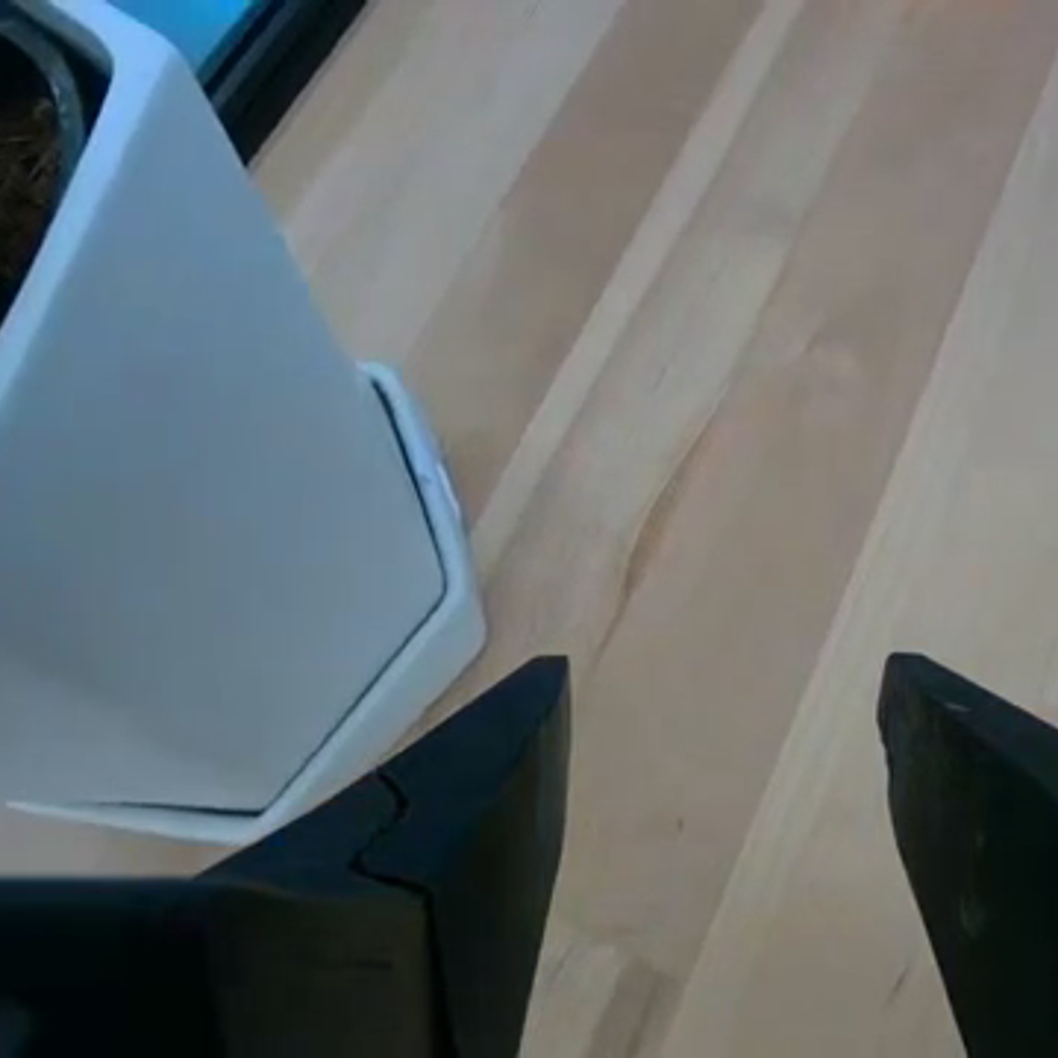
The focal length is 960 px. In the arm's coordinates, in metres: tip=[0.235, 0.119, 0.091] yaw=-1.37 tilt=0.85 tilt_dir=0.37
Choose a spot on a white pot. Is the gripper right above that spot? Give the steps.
White pot: at (151, 612)
Where the gripper would land: (788, 853)
Gap right in the picture ≈ -0.082 m
Gap up in the picture ≈ 0.019 m
Picture right, in the arm's axes = (cos(yaw), sin(yaw)) = (cos(-1.37), sin(-1.37)) = (0.199, -0.980)
Picture up, in the arm's axes = (-sin(yaw), cos(yaw)) = (0.980, 0.199)
Move = gap right × picture right + gap up × picture up = -0.082 × (0.199, -0.980) + 0.019 × (0.980, 0.199) = (0.002, 0.084) m
Target = tip + move = (0.235, 0.119) + (0.002, 0.084) = (0.237, 0.203) m
Length of the move = √(0.002² + 0.084²) = 0.084 m
Lined up (within 0.02 m)? 0.084 ≥ 0.02, so no
